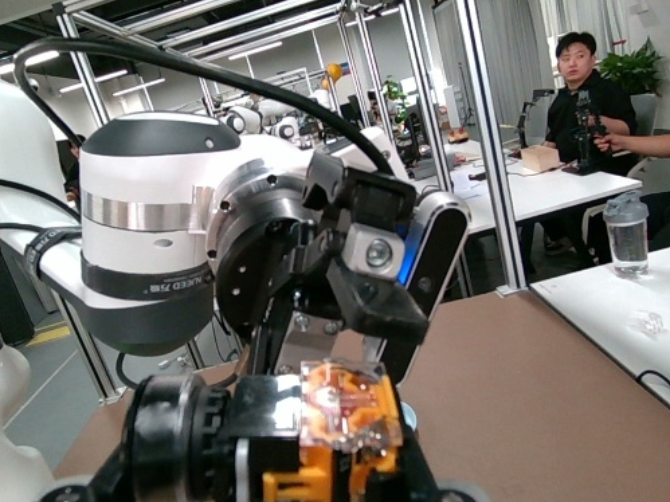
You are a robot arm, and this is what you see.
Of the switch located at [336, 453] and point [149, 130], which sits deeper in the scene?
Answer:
point [149, 130]
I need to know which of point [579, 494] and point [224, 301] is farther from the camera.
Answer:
point [579, 494]
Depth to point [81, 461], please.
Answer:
44.5 in
